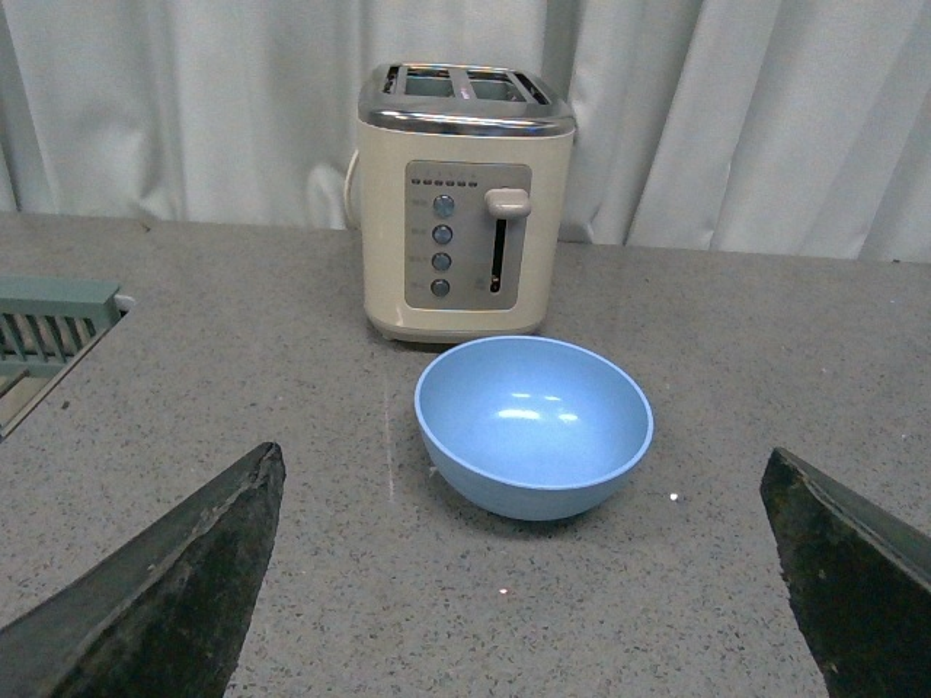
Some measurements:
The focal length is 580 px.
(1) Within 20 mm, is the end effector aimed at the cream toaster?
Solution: no
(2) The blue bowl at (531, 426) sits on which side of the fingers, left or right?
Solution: Looks like right.
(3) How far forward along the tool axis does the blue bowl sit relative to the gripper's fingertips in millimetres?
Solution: About 240 mm along the axis.
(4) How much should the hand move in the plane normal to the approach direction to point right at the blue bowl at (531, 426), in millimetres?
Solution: The gripper should go 35 mm to the right and 171 mm down.
